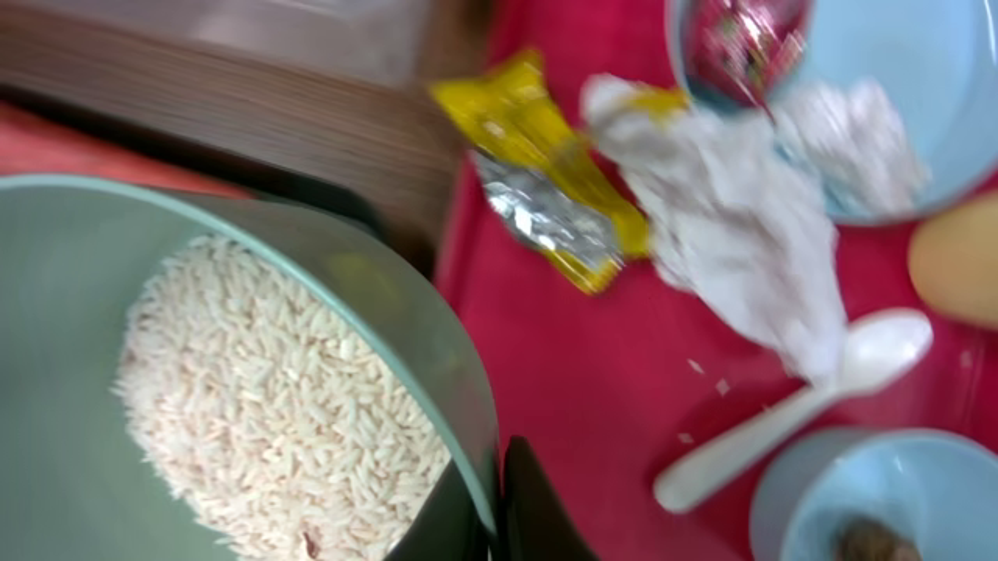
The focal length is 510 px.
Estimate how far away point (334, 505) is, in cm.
11.1
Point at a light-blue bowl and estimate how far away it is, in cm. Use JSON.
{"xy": [913, 477], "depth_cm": 25.6}
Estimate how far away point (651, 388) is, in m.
0.255
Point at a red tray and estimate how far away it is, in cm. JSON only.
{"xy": [601, 390], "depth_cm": 25.4}
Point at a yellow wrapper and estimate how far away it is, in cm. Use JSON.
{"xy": [501, 108], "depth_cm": 22.7}
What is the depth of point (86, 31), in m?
0.245
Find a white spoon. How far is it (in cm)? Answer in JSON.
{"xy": [889, 340], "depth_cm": 24.6}
